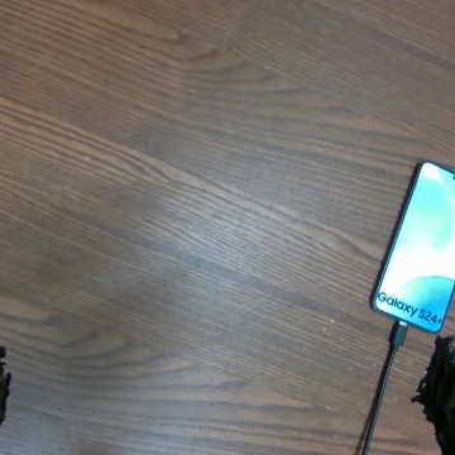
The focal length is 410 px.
my fingertips and the phone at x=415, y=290: how far apart? Report lengths in cm. Just the number. -> 36.3
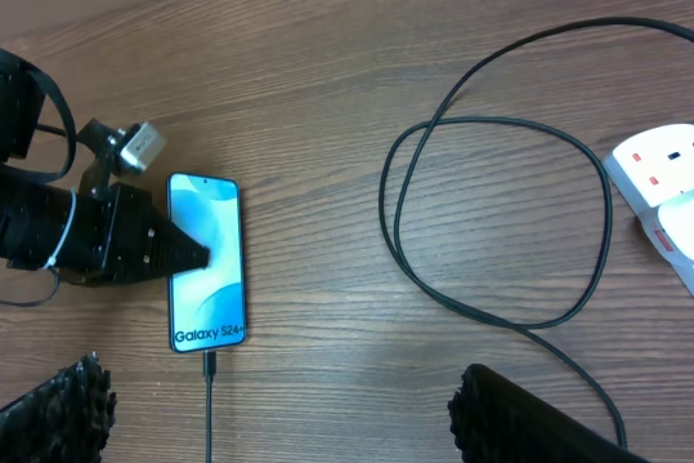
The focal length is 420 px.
my fingertips and the phone: how far apart? Report lengths in cm. Just the number. -> 29.4
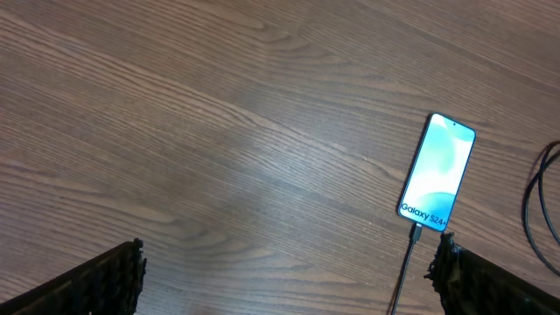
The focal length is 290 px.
my fingertips and the phone: how far apart? Report lengths in cm. Just the number. -> 37.8
